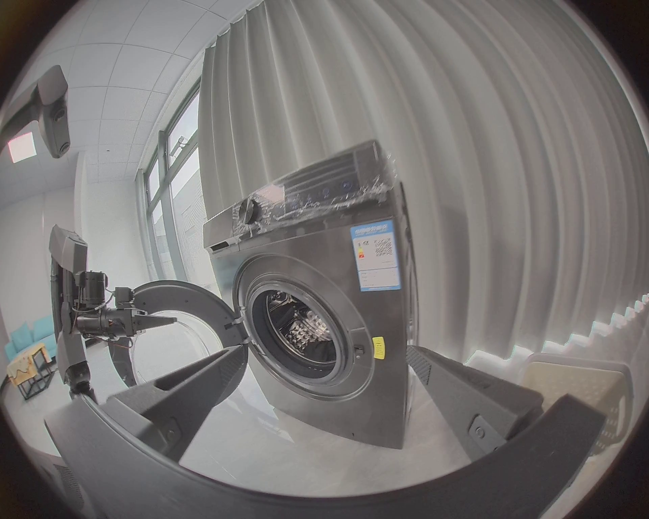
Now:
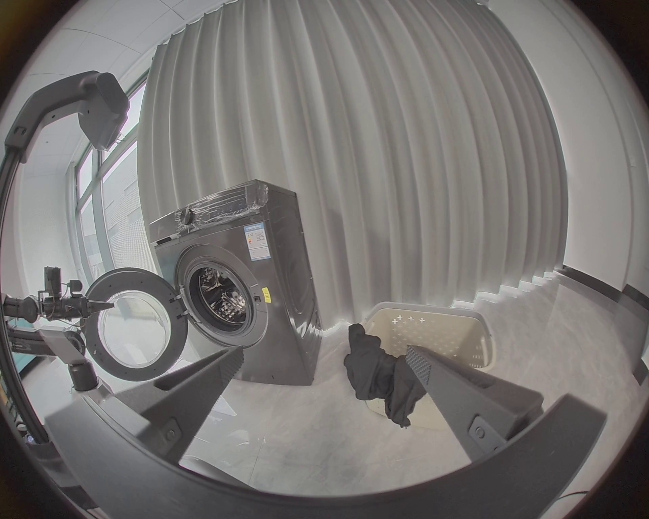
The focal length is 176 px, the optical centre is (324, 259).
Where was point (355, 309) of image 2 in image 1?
[465, 344]
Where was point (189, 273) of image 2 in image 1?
[253, 294]
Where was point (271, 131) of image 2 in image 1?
[356, 108]
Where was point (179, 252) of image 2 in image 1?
[239, 264]
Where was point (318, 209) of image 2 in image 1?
[429, 207]
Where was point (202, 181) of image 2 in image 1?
[273, 175]
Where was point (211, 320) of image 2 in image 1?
[282, 357]
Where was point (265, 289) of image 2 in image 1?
[378, 339]
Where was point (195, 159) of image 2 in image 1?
[262, 150]
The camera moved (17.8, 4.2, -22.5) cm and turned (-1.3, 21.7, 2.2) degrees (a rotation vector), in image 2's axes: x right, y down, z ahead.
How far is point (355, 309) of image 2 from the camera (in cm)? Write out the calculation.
In image 1: (465, 344)
Lens distortion: too large to triangulate
Depth: about 99.6 cm
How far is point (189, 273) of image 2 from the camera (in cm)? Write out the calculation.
In image 1: (253, 294)
Lens distortion: too large to triangulate
Depth: about 58.3 cm
